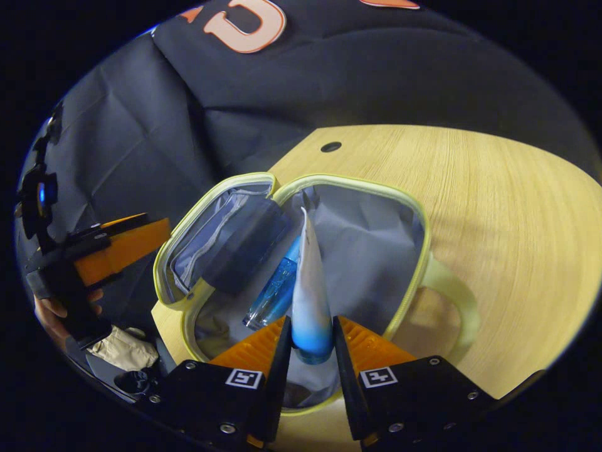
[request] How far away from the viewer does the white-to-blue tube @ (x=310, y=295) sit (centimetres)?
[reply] 12.1 centimetres.
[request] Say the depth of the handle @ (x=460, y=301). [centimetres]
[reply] 14.7 centimetres.
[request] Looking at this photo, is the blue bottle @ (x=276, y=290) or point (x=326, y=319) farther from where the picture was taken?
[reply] The blue bottle @ (x=276, y=290).
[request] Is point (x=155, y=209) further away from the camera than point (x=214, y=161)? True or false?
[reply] False.
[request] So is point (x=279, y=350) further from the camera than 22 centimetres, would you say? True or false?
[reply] False.
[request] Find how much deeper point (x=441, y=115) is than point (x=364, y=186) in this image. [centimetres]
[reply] 7.2 centimetres.
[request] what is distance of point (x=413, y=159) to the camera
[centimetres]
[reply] 31.3 centimetres.
